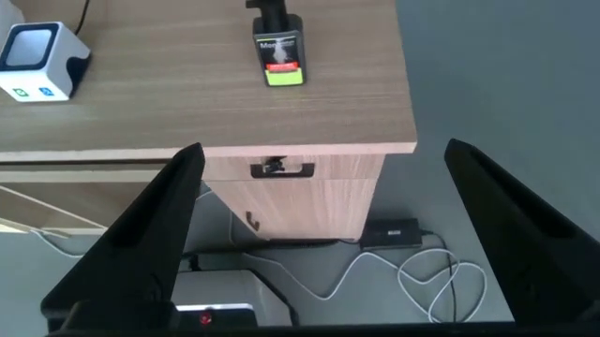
Estimate the true distance between the surface at (x=399, y=195) and the surface at (x=280, y=47).
(A) 40.9cm (B) 8.7cm (C) 88.4cm (D) 18.9cm
(C) 88.4cm
Estimate the true distance between the surface at (x=427, y=233) and the surface at (x=428, y=225).
(A) 1.6cm (B) 3.1cm
(B) 3.1cm
Estimate the true distance between the surface at (x=395, y=267) and the surface at (x=271, y=311).
(A) 21.3cm (B) 9.8cm (C) 46.4cm (D) 100.8cm
(C) 46.4cm
What's the distance to the surface at (x=399, y=195) from the camera position?
(A) 477.8cm (B) 114.8cm (C) 234.2cm
(B) 114.8cm
